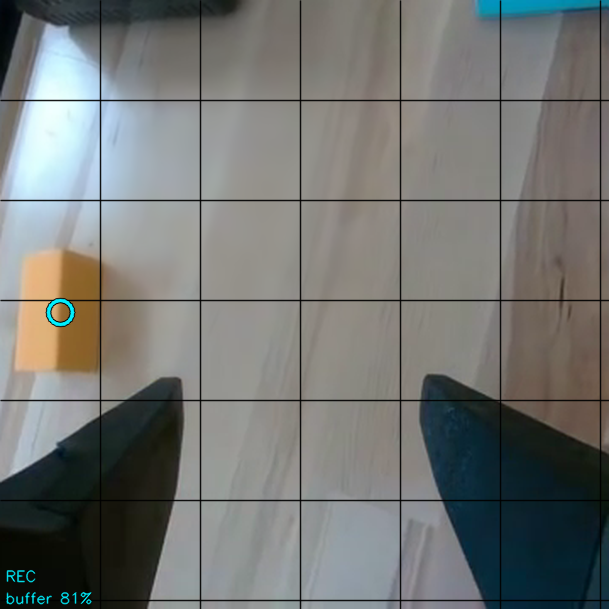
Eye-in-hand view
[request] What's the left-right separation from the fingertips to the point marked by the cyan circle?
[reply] Around 10.9 cm left.
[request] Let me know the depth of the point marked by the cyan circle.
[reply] About 26.8 cm from the camera.
